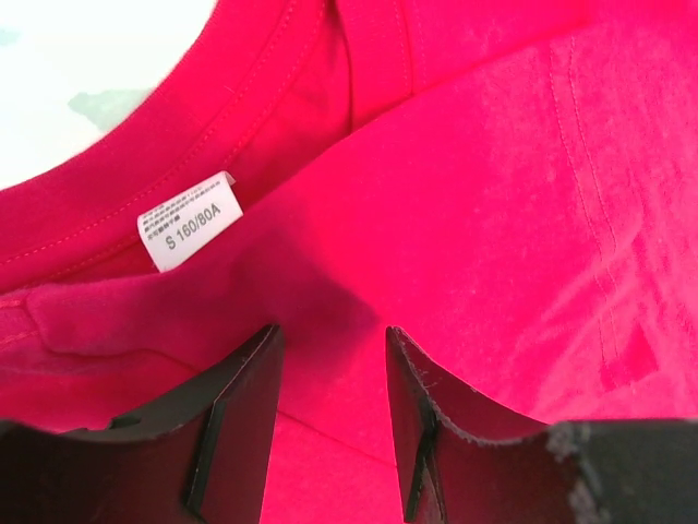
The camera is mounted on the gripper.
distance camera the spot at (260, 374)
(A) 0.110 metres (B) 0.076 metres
A
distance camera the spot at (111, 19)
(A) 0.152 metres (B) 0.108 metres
B
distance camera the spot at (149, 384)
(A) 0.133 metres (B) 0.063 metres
A
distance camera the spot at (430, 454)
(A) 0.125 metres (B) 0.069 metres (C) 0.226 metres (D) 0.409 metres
B
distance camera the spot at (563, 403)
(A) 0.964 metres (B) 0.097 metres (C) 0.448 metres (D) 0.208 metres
D
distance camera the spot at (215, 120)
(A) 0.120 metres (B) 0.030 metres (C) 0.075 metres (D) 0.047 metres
A
